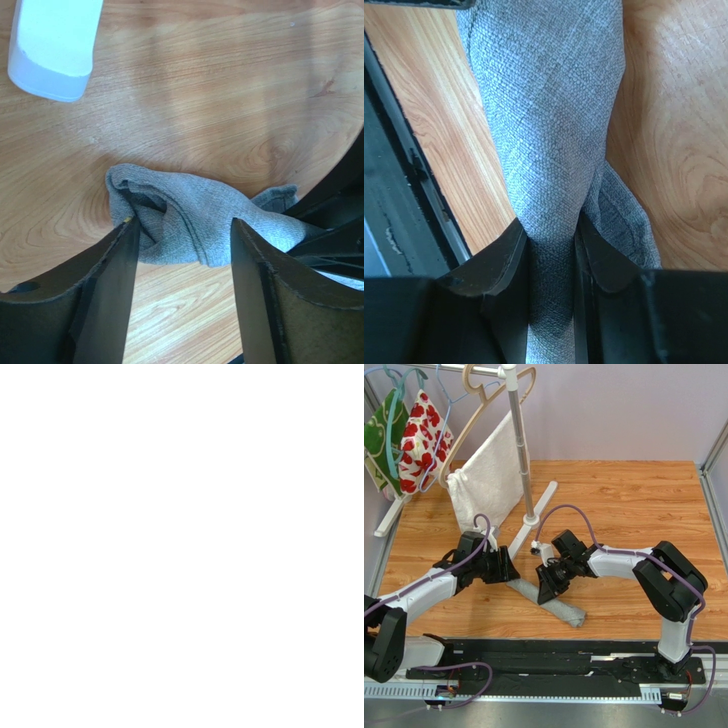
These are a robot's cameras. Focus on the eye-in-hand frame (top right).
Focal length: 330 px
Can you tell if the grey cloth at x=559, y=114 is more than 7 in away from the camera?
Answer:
No
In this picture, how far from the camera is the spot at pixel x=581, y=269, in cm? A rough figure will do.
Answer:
8 cm
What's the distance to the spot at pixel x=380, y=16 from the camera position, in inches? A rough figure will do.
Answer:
9 in
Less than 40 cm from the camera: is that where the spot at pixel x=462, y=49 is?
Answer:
Yes
